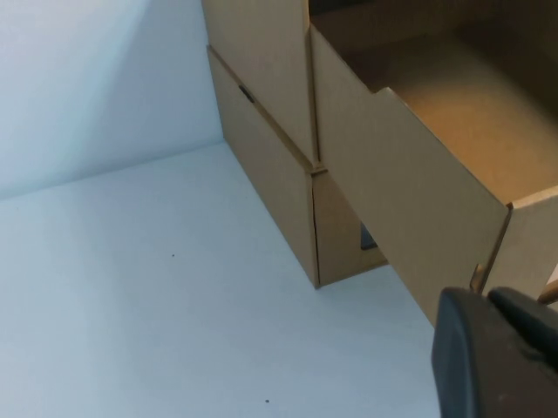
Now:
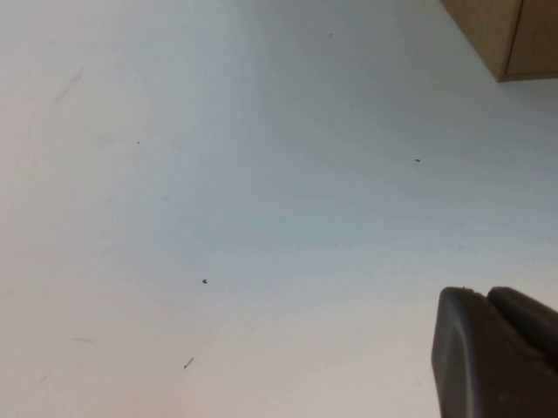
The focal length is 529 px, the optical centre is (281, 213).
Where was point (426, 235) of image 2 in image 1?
out of view
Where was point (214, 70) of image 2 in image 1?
[76, 332]
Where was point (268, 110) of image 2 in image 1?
[134, 373]
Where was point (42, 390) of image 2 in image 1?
out of view
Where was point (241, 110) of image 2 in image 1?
[109, 379]
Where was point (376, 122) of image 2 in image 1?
[229, 367]
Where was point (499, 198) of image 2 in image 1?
out of view
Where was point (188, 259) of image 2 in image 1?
out of view
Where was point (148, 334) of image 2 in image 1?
out of view
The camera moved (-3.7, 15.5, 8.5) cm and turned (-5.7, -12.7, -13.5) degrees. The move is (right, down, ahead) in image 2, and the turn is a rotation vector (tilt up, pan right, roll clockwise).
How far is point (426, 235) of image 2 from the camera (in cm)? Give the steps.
Match in image 1: out of view, so can't triangulate
Depth ≈ 30.8 cm
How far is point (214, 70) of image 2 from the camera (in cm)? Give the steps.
Match in image 1: (76, 332)
Lens distortion: small
With the camera's turn undone = (76, 332) rotated by (5.7, 12.7, 13.5) degrees = (189, 239)
Parallax in y = 239 − 70 = 169 px
Pixels from centre = 239 − 213 = 26 px
Depth = (focal length × move down − pixels from centre × move ahead) ÷ parallax = (529 × 15.5 − 26 × 8.5) ÷ 169 = (8199.5 − 221) ÷ 169 = 7978.5 ÷ 169 = 47.2 cm
